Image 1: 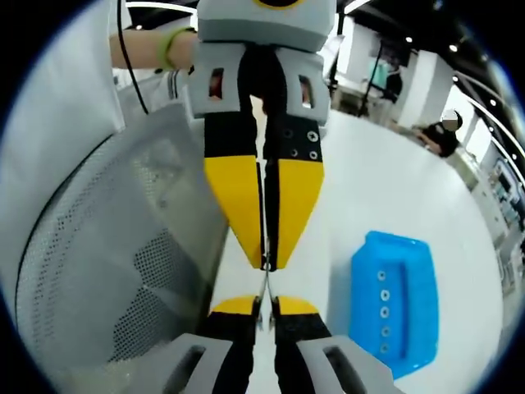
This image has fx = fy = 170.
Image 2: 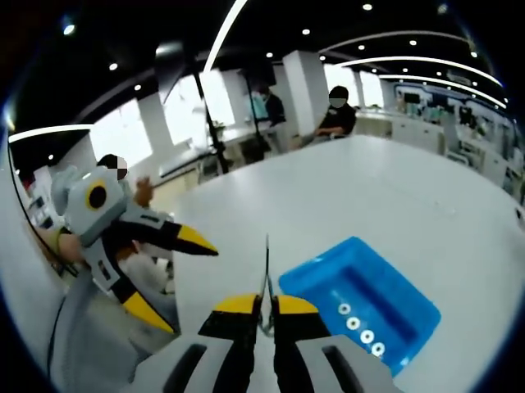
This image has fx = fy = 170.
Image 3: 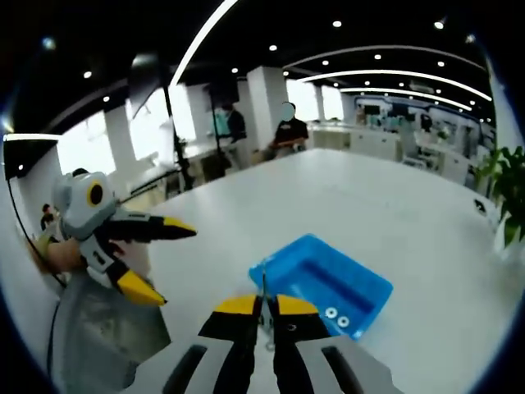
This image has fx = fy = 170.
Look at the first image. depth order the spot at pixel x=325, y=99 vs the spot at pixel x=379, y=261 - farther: the spot at pixel x=379, y=261
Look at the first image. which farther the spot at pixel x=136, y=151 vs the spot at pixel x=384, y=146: the spot at pixel x=384, y=146
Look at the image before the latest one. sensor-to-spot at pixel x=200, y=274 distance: 284 mm
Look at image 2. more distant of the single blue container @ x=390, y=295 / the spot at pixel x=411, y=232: the spot at pixel x=411, y=232
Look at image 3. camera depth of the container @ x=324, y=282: 250 mm
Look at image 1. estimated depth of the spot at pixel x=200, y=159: 199 mm
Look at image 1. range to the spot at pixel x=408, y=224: 251 mm
